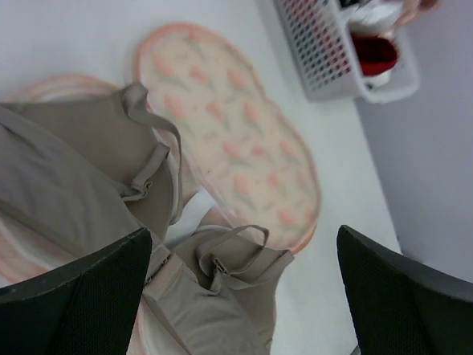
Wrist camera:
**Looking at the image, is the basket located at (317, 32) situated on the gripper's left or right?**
right

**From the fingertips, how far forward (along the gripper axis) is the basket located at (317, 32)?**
0.374m

